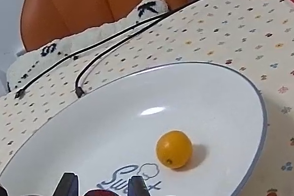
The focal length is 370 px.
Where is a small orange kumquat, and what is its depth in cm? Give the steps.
Pixel: (174, 149)
Opposite edges: (166, 167), (183, 132)
Span in the image = sqrt((183 - 166)**2 + (167 - 132)**2) = 39 px
Physical span ~ 2.6 cm
Distance from the camera = focal length * physical span / span in the image = 370 * 2.6 / 39 = 24.7 cm
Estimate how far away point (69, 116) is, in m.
0.327
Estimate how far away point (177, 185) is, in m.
0.232
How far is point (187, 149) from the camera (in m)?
0.238
